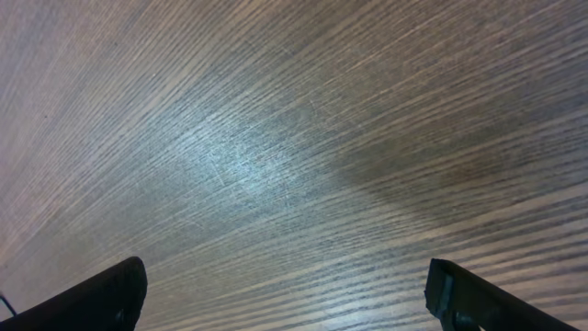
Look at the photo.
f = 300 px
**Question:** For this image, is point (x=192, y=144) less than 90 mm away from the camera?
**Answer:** no

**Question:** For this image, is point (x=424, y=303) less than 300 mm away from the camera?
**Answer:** yes

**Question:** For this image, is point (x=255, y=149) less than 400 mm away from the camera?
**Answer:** yes

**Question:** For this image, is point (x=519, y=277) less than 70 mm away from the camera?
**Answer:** no

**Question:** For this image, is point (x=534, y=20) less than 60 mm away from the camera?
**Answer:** no

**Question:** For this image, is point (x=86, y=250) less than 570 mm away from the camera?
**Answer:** yes

